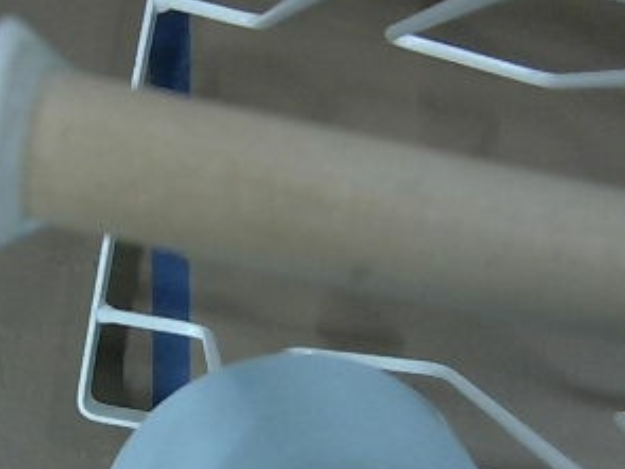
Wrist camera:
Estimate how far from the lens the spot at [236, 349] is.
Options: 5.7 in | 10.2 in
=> 10.2 in
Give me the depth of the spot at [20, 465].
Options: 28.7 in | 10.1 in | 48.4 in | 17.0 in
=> 10.1 in
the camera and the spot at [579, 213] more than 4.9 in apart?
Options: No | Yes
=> No
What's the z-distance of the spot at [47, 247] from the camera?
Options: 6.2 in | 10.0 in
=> 10.0 in
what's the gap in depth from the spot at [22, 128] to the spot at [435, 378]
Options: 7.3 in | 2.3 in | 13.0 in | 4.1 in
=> 7.3 in
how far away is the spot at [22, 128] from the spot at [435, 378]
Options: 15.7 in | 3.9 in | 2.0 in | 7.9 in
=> 7.9 in
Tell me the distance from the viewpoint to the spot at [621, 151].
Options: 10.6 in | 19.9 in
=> 10.6 in
